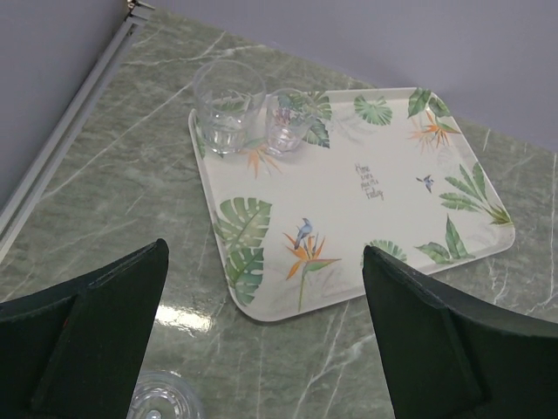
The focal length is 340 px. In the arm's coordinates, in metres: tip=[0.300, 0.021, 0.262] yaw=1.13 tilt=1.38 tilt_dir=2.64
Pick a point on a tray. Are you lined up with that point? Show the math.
Tray: at (375, 218)
Going straight down, the gripper lands at: (211, 333)
Gap right in the picture ≈ 0.206 m
Gap up in the picture ≈ 0.159 m
Picture right, in the arm's axes = (cos(yaw), sin(yaw)) = (cos(1.13), sin(1.13)) = (0.427, 0.904)
Picture up, in the arm's axes = (-sin(yaw), cos(yaw)) = (-0.904, 0.427)
Move = gap right × picture right + gap up × picture up = 0.206 × (0.427, 0.904) + 0.159 × (-0.904, 0.427) = (-0.056, 0.254) m
Target = tip + move = (0.300, 0.021) + (-0.056, 0.254) = (0.244, 0.275) m
Length of the move = √((-0.056)² + 0.254²) = 0.260 m
Lined up (within 0.02 m)? 0.260 ≥ 0.02, so no
